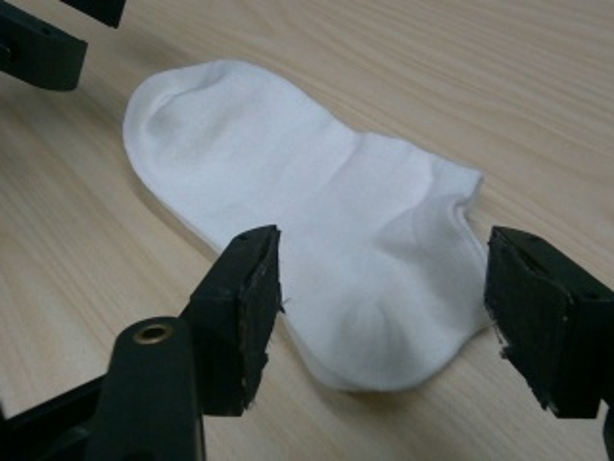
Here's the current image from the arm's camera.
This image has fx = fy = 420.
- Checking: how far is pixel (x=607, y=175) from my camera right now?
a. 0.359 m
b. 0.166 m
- b
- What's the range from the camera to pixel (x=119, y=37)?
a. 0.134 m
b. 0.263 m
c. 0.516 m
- b
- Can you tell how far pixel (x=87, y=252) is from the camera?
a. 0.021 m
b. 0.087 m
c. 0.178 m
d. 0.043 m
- c
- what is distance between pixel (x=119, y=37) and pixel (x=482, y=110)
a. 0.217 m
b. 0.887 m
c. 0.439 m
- a
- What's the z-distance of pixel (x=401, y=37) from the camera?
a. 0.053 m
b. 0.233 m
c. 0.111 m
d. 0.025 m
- b
